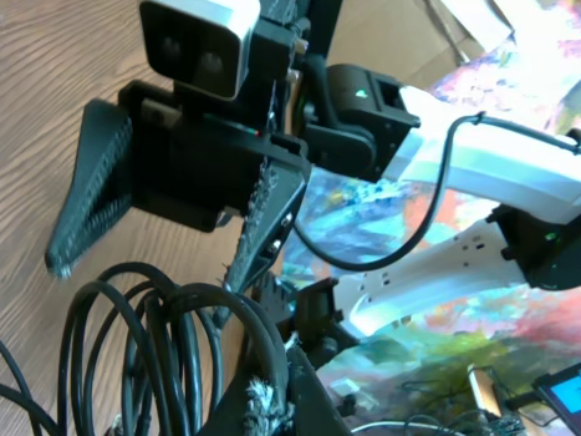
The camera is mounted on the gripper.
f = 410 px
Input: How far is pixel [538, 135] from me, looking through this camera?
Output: 33.5 cm
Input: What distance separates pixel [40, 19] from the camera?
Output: 56.2 cm
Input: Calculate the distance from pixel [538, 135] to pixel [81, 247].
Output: 34.6 cm
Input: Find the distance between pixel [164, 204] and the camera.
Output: 22.7 cm
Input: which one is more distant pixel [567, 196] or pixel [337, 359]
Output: pixel [337, 359]
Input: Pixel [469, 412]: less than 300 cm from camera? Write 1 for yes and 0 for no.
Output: 1
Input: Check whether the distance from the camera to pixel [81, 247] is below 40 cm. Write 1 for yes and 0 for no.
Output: 1
